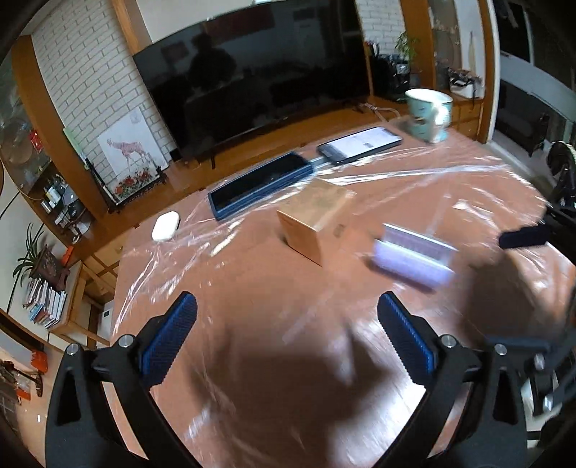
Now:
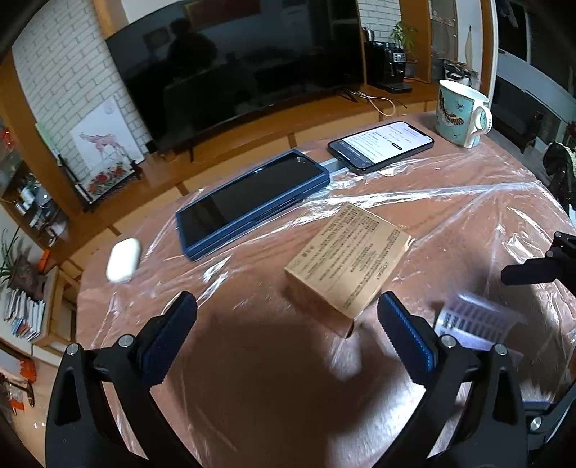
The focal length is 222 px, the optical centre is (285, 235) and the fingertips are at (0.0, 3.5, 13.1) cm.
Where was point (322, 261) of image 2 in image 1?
[296, 205]
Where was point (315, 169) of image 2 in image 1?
[303, 163]
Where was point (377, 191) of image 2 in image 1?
[348, 175]
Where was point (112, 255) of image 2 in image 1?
[156, 223]
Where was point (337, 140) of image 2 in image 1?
[324, 143]
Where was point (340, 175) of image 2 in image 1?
[324, 167]
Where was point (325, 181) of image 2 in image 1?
[310, 170]
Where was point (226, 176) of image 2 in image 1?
[243, 171]
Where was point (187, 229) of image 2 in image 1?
[216, 201]
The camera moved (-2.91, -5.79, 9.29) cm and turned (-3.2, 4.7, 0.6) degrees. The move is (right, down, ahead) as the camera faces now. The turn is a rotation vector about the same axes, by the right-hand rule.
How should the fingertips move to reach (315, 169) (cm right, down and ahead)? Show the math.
Same point in image 1: (303, 163)
Lens distortion: small
With the camera's turn undone = (303, 163) rotated by (3.2, -4.7, -0.6) degrees = (284, 149)
Shift in x = 284 - 315 = -31 px
Pixels from centre = 284 - 285 = -1 px
Depth = (focal length · move right - pixels from centre · move ahead) / shift = (222 · (-2.91) - (-1) · 9.29) / (-31) = (-646.02 - (-9.29)) / (-31) = -636.73 / (-31) = 20.5 cm
Right of the camera ≈ 2.9 cm
Down from the camera ≈ -6.3 cm
From the fingertips = (right, down, depth) - fingertips = (2.9, -6.3, 20.5) - (0.0, 3.5, 13.1) = (2.9, -9.8, 7.4) cm
Between the fingers? no
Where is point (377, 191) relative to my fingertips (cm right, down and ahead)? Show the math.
Same point in image 1: (348, 175)
Lens distortion: too large to triangulate
Depth ≈ 20.4 cm
Right of the camera ≈ 9.2 cm
Down from the camera ≈ -4.4 cm
From the fingertips = (right, down, depth) - fingertips = (9.2, -4.4, 20.4) - (0.0, 3.5, 13.1) = (9.2, -7.9, 7.3) cm
Between the fingers? no
